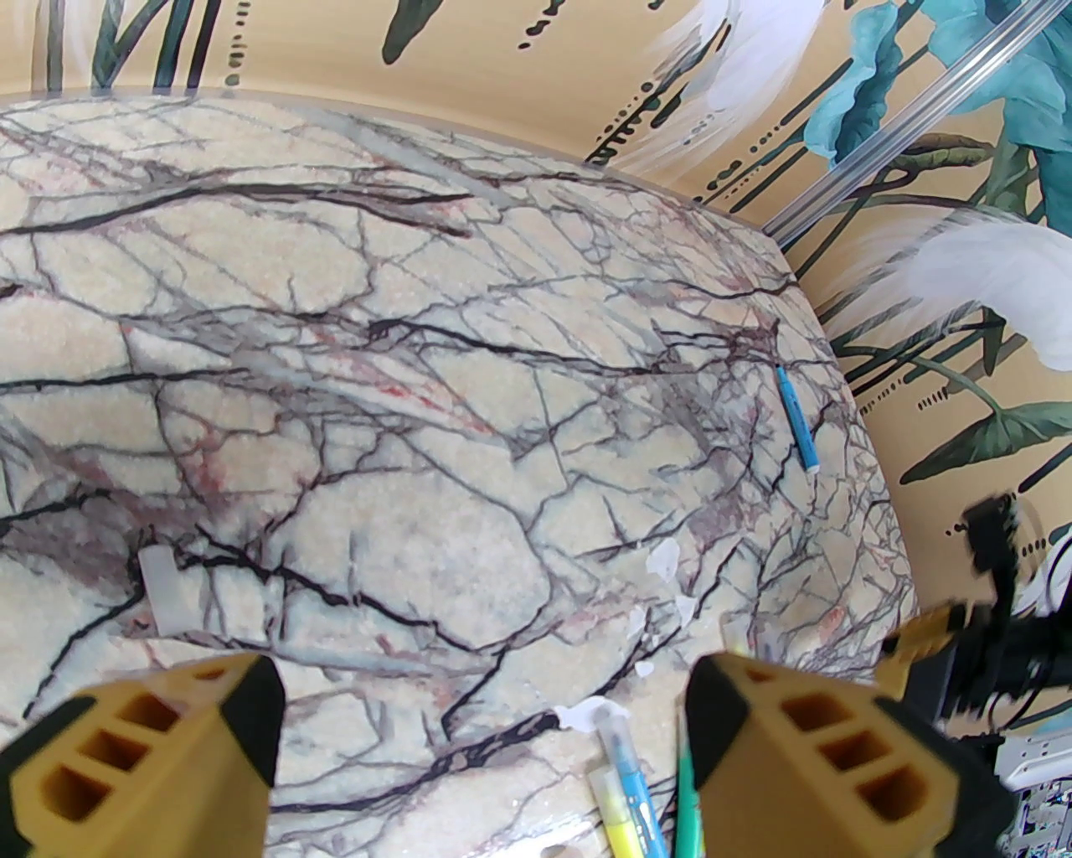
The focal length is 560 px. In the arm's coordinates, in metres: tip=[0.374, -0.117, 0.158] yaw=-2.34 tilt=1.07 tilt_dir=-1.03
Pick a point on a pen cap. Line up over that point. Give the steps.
Pen cap: at (605, 782)
Where the gripper would land: (304, 685)
Error right in the image ≈ 0.155 m
Error up in the image ≈ -0.054 m
Image right, in the arm's axes = (cos(yaw), sin(yaw)) = (cos(-2.34), sin(-2.34)) = (-0.696, -0.718)
Image up, in the arm's axes = (-sin(yaw), cos(yaw)) = (0.718, -0.696)
Move = error right × image right + error up × image up = 0.155 × (-0.696, -0.718) + (-0.054) × (0.718, -0.696) = (-0.147, -0.074) m
Goal = tip + move = (0.374, -0.117) + (-0.147, -0.074) = (0.227, -0.191) m
Length of the move = √((-0.147)² + (-0.074)²) = 0.165 m
Lined up already (within 0.02 m)? 0.165 ≥ 0.02, so no
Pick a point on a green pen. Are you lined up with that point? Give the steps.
Green pen: at (687, 832)
Where the gripper would land: (304, 685)
Error right in the image ≈ 0.220 m
Error up in the image ≈ -0.103 m
Image right, in the arm's axes = (cos(yaw), sin(yaw)) = (cos(-2.34), sin(-2.34)) = (-0.696, -0.718)
Image up, in the arm's axes = (-sin(yaw), cos(yaw)) = (0.718, -0.696)
Move = error right × image right + error up × image up = 0.220 × (-0.696, -0.718) + (-0.103) × (0.718, -0.696) = (-0.227, -0.086) m
Goal = tip + move = (0.374, -0.117) + (-0.227, -0.086) = (0.147, -0.203) m
Length of the move = √((-0.227)² + (-0.086)²) = 0.243 m
Lined up (within 0.02 m)? 0.243 ≥ 0.02, so no
